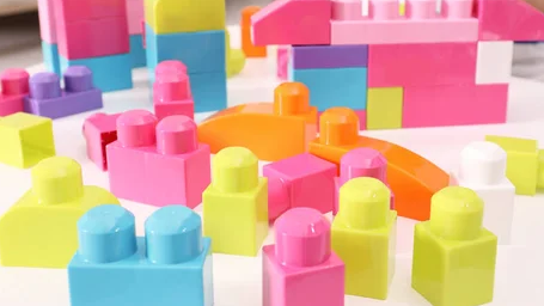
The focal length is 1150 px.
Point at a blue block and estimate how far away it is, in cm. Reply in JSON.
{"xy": [141, 275], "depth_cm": 57.6}
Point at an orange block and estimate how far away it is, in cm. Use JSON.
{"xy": [398, 158], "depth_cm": 72.0}
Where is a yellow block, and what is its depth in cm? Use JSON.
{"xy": [366, 237], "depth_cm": 60.3}
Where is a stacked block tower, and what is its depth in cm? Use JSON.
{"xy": [193, 17], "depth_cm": 86.4}
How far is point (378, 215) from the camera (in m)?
0.608
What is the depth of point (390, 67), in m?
0.841
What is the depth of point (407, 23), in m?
0.833
